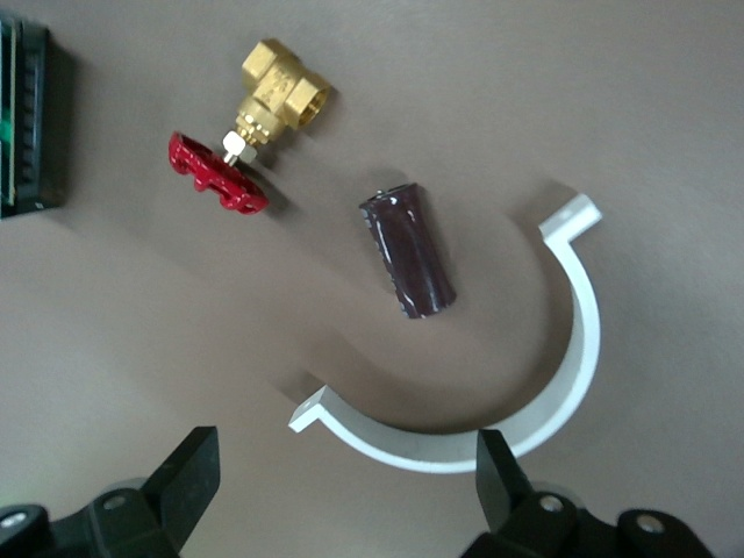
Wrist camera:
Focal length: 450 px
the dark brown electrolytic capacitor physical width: 0.025 metres.
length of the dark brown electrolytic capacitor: 0.063 metres.
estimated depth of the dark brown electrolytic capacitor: 0.215 metres.
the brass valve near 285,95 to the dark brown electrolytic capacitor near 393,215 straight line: 0.072 metres.
